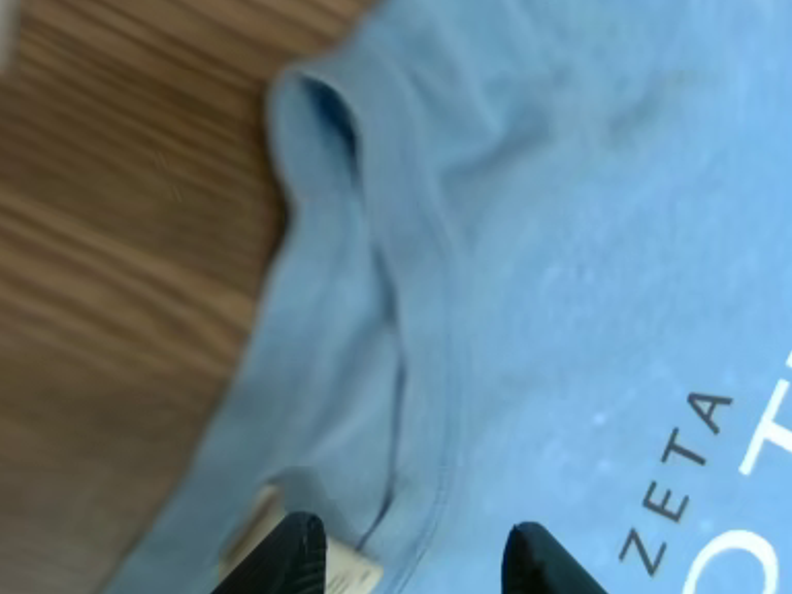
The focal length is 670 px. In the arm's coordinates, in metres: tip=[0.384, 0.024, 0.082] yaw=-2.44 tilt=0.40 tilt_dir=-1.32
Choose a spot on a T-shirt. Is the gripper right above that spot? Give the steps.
T-shirt: pixel (671, 308)
Where the gripper would land: (355, 401)
Error right in the picture ≈ 0.093 m
Error up in the picture ≈ 0.025 m
Picture right, in the arm's axes = (cos(yaw), sin(yaw)) = (cos(-2.44), sin(-2.44)) = (-0.764, -0.645)
Picture up, in the arm's axes = (-sin(yaw), cos(yaw)) = (0.645, -0.764)
Move = error right × picture right + error up × picture up = 0.093 × (-0.764, -0.645) + 0.025 × (0.645, -0.764) = (-0.055, -0.079) m
Target = tip + move = (0.384, 0.024) + (-0.055, -0.079) = (0.329, -0.055) m
Length of the move = √((-0.055)² + (-0.079)²) = 0.096 m
Lined up (within 0.02 m)? 0.096 ≥ 0.02, so no
